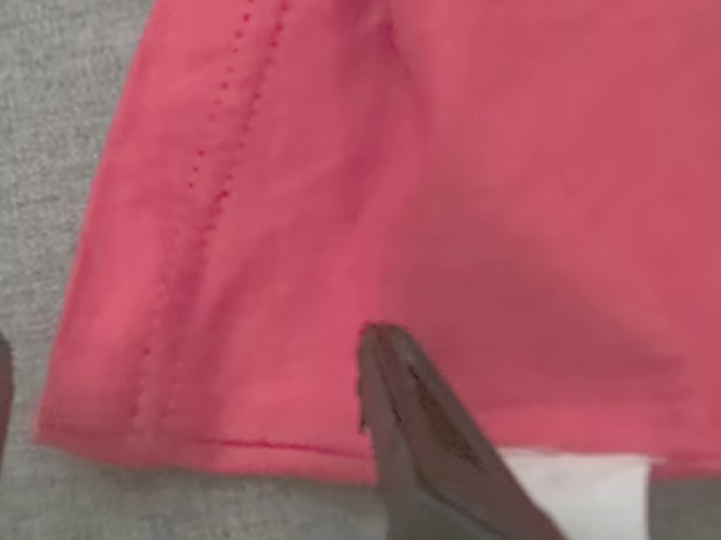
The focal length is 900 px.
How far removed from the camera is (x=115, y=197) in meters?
0.111

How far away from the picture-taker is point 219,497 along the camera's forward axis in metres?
0.118

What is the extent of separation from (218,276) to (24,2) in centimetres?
5.5

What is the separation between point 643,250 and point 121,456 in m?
0.066

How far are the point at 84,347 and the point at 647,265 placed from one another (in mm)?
65

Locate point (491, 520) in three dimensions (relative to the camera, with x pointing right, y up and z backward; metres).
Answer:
(0.011, -0.022, -0.080)

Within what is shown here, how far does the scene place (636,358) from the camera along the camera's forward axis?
0.105 m

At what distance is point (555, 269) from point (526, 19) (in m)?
0.029

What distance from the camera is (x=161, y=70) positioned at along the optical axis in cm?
11.5

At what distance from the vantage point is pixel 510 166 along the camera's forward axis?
0.104m

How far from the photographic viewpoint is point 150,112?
4.48 inches

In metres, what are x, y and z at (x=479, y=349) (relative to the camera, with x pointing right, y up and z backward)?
(0.014, -0.009, -0.111)

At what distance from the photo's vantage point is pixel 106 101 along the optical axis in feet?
0.417

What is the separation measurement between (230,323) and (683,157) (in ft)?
0.184

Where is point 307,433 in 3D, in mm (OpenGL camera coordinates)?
(-7, -21, -117)

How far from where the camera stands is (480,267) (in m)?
0.107

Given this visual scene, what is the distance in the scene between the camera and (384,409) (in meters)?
0.096

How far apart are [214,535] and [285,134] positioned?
5.4 centimetres
